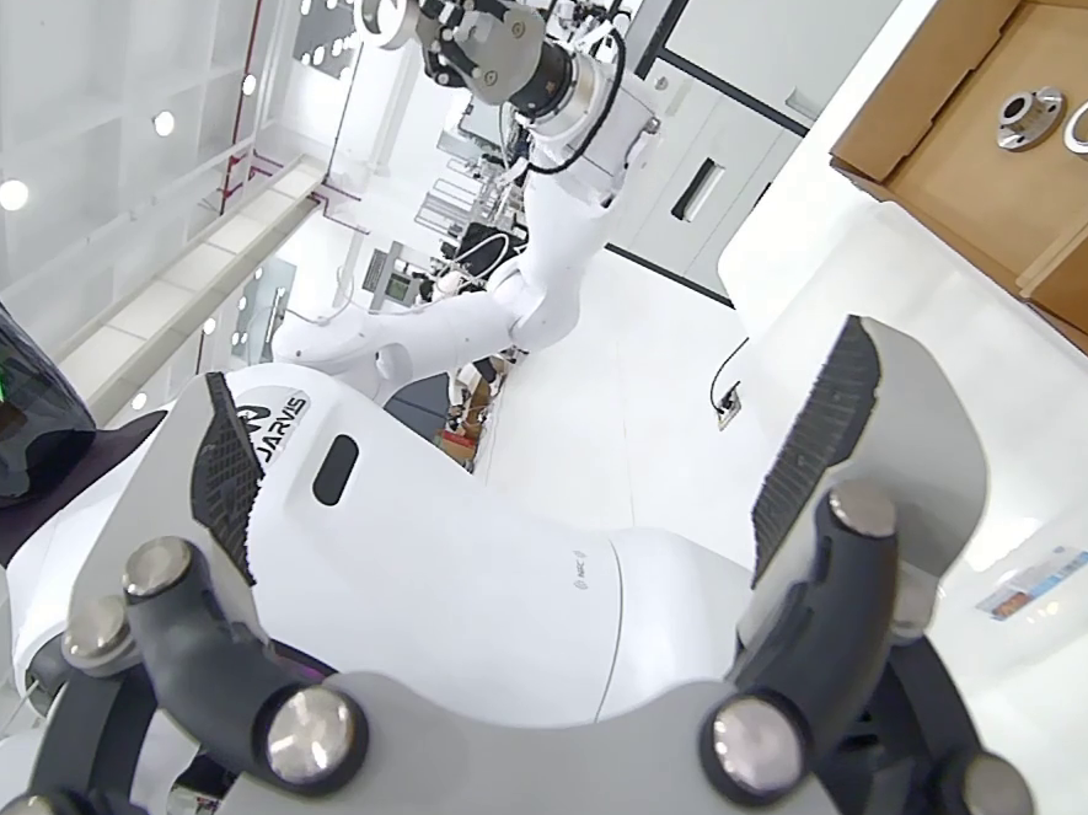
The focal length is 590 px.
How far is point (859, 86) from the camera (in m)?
0.723
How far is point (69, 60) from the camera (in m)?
4.534
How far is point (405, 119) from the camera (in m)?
6.488
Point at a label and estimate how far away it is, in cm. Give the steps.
Location: (1032, 582)
Endpoints: (986, 612), (1078, 549)
Apparent size = √((1078 − 986)² + (612 − 549)²) = 112 px
Real size ≈ 6.7 cm
Depth = focal length × real size / apparent size = 590 × 6.7 / 112 = 35.3 cm
